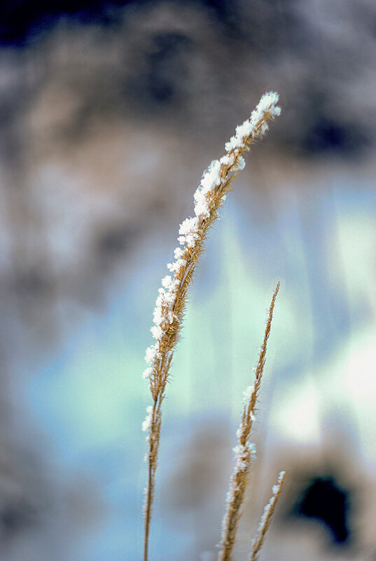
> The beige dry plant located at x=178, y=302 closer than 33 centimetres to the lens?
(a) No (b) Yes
b
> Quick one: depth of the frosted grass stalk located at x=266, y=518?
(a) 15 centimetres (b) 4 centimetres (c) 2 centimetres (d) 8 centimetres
a
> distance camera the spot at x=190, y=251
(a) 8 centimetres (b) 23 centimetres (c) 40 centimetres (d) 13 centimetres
d
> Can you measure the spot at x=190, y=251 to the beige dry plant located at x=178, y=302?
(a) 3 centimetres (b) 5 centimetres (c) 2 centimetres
c
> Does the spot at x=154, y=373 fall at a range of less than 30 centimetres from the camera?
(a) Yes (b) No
a
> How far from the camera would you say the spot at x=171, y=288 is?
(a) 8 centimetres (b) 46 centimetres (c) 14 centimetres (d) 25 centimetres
c
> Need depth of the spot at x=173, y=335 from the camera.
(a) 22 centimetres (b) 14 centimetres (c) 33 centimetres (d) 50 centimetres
b
